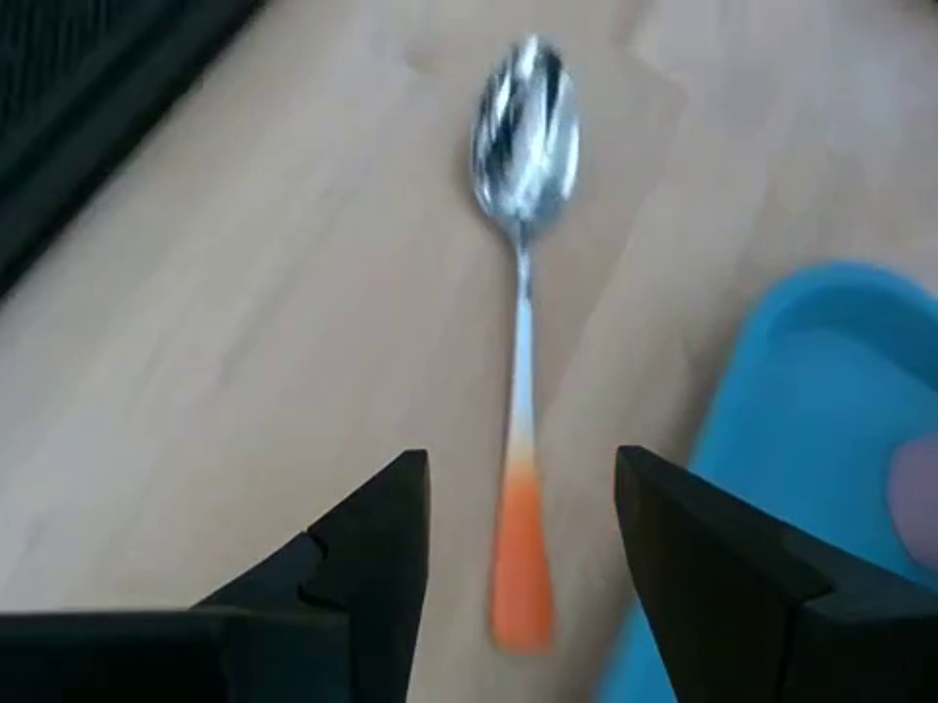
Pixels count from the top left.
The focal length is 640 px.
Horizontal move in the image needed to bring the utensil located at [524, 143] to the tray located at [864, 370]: right.
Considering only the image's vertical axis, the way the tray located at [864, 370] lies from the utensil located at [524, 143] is down.
